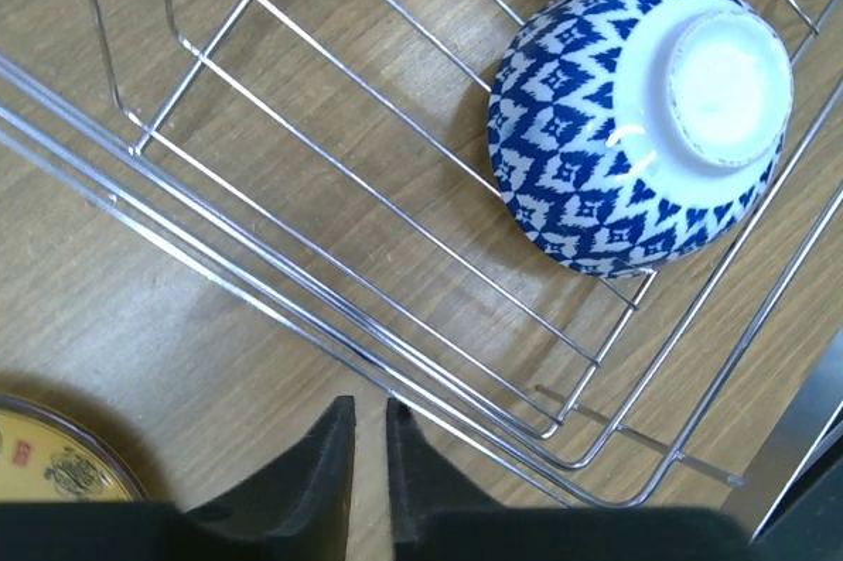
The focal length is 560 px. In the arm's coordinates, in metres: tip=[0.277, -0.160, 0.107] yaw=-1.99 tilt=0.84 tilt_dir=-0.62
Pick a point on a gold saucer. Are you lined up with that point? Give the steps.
Gold saucer: at (4, 447)
Going straight down, the gripper lands at: (333, 372)
Gap right in the image ~ -0.126 m
Gap up in the image ~ -0.025 m
Image right, in the arm's axes = (cos(yaw), sin(yaw)) = (cos(-1.99), sin(-1.99)) = (-0.407, -0.913)
Image up, in the arm's axes = (-sin(yaw), cos(yaw)) = (0.913, -0.407)
Move = gap right * image right + gap up * image up = -0.126 * (-0.407, -0.913) + (-0.025) * (0.913, -0.407) = (0.028, 0.125) m
Target = tip + move = (0.277, -0.160) + (0.028, 0.125) = (0.305, -0.035) m
Distance to move = sqrt(0.028**2 + 0.125**2) = 0.128 m
Lined up (within 0.02 m)? 0.128 >= 0.02, so no
